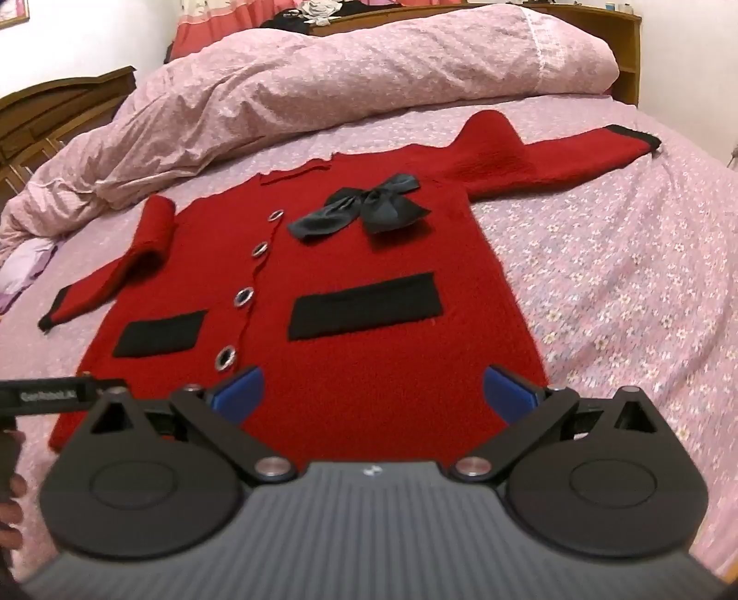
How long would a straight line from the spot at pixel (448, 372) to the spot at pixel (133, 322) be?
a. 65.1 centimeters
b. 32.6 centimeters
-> b
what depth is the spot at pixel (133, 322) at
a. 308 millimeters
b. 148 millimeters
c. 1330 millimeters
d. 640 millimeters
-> a
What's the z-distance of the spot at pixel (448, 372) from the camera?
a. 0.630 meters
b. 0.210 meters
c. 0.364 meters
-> b
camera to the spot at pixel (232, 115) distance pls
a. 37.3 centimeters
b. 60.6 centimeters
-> b
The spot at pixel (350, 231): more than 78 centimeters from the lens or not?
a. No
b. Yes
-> a
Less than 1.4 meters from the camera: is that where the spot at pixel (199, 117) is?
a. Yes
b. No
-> a
